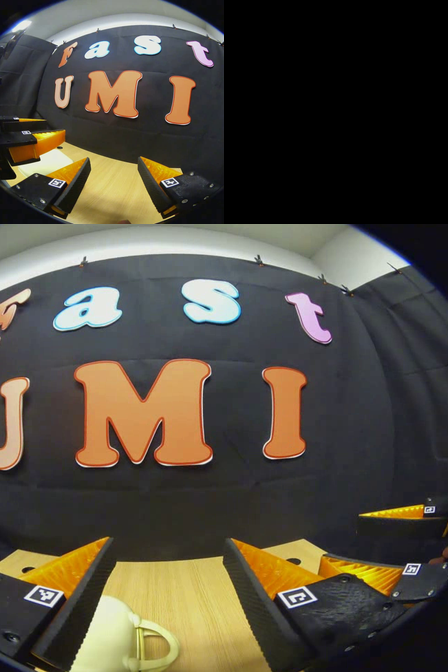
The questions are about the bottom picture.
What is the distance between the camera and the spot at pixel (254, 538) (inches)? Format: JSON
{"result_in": 26.5}
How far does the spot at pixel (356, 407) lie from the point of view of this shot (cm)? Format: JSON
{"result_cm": 79.1}
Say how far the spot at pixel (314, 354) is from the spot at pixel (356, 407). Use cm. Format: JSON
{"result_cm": 29.7}
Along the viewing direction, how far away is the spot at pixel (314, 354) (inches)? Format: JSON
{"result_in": 28.2}
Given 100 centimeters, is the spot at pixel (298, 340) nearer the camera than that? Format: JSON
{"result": true}
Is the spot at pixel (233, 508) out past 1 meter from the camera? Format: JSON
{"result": false}
